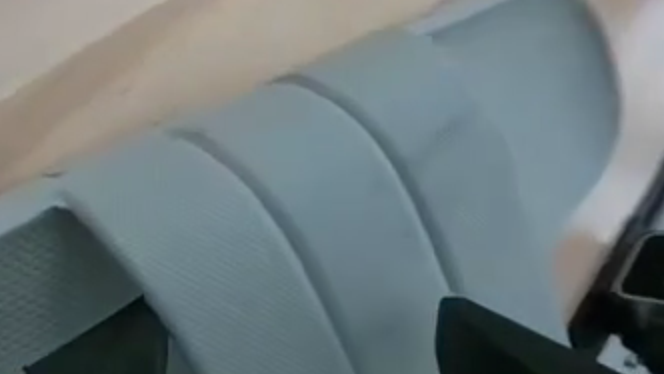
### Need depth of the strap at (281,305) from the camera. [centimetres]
10.6

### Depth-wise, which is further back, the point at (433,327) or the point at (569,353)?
point at (433,327)

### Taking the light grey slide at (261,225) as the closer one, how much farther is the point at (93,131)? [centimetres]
3.0

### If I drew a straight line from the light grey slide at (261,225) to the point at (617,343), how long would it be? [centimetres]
21.1

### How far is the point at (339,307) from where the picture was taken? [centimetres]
11.3

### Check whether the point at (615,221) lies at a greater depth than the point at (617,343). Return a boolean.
True

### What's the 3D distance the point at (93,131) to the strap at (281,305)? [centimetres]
6.0

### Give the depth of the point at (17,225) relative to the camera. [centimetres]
10.1

